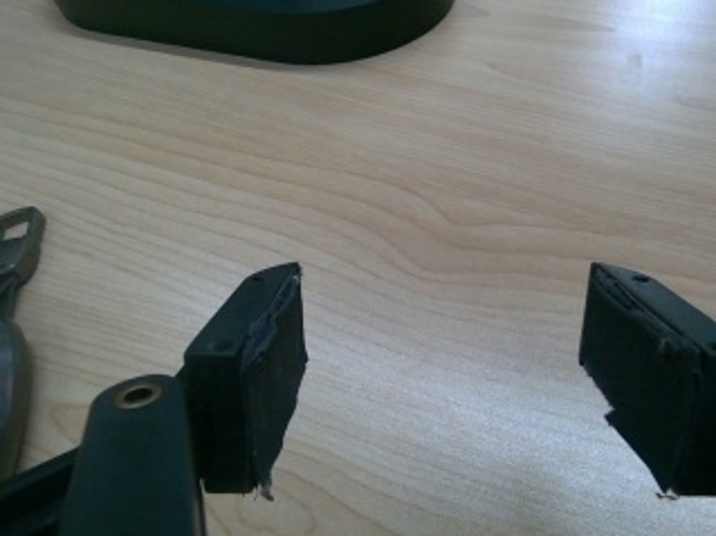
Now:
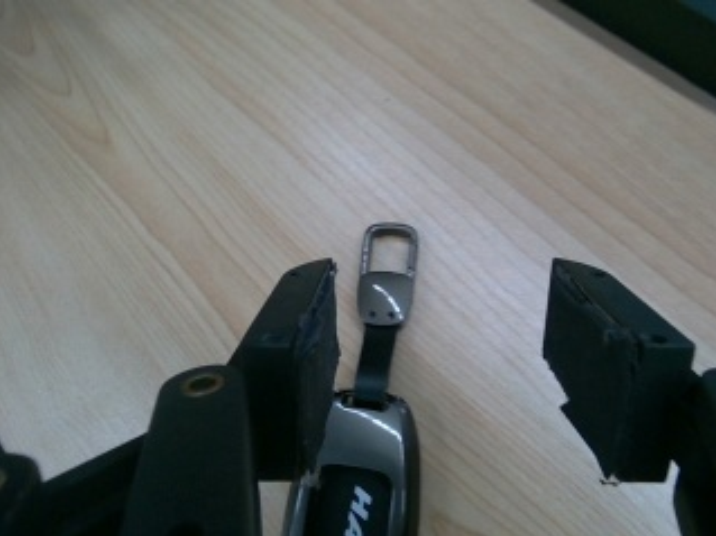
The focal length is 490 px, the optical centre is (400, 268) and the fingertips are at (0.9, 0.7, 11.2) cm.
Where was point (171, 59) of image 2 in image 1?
out of view
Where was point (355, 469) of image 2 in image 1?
out of view
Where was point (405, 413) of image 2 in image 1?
[14, 337]
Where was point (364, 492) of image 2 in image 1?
out of view
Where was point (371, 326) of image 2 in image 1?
out of view
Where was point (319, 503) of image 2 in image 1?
out of view
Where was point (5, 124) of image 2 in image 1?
out of view
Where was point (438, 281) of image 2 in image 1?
[64, 238]
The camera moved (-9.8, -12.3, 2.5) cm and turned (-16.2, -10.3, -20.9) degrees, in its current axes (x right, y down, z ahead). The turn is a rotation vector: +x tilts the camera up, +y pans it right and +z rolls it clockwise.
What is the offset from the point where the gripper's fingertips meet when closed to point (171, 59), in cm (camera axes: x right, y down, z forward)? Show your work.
Match in image 1: out of view, so can't triangulate
Estimated depth ≈ 23.9 cm
Right of the camera ≈ -11.3 cm
Down from the camera ≈ -10.3 cm
From the fingertips = (right, down, depth) - fingertips = (-11.3, -10.3, 23.9) - (0.9, 0.7, 11.2) = (-12.2, -11.0, 12.7) cm
Between the fingers? no
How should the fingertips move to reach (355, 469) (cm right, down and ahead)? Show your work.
Match in image 1: out of view, so can't triangulate
Estimated depth ≈ 15.0 cm
Right of the camera = (x - centre x) · depth / focal length = (355 - 400) · 15.0 / 490 = -1.4 cm
Down from the camera = (y - centre y) · depth / focal length = (469 - 268) · 15.0 / 490 = 6.2 cm
From the fingertips = (right, down, depth) - fingertips = (-1.4, 6.2, 15.0) - (0.9, 0.7, 11.2) = (-2.3, 5.5, 3.8) cm
Between the fingers? no
